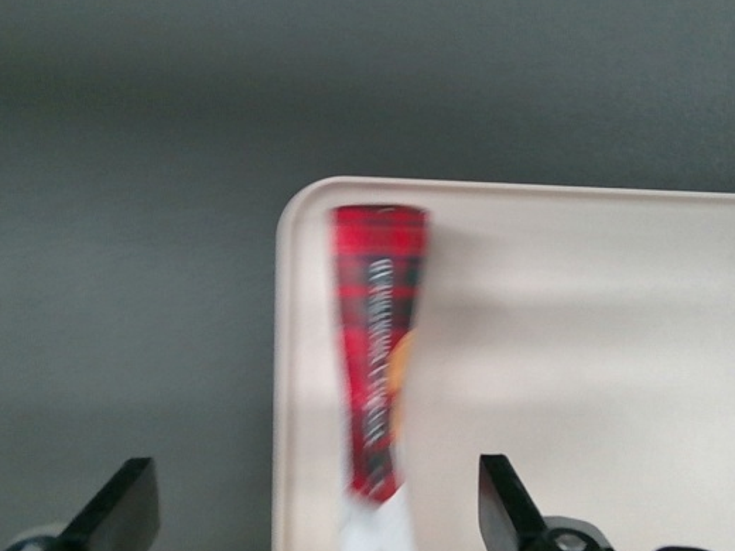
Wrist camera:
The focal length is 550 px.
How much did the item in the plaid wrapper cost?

The photo doesn't show a price, so I can't tell what it cost.

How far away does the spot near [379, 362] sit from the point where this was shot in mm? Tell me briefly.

Close to 252 mm.

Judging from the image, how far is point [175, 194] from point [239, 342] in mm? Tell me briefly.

Estimated: 94 mm.

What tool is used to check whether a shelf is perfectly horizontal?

A spirit level

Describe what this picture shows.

A blurry red and dark plaid package with white lettering is over a pale tray on a dark grey surface, with two black gripper fingers at the bottom of the view.

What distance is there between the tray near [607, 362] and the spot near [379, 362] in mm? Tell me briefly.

170 mm

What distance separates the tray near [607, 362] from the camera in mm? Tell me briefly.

Depth: 342 mm.

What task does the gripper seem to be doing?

Picking or placing a packaged item

